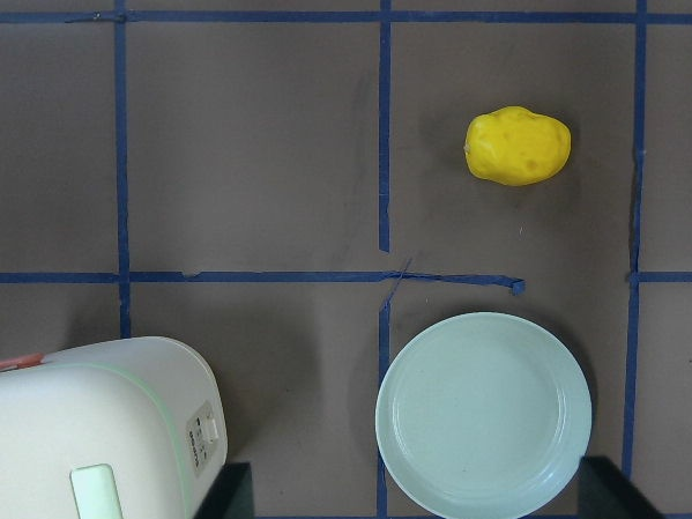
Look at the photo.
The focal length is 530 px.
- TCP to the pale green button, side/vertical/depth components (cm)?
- Travel 18.4 cm left, 8.3 cm down and 16.3 cm forward.
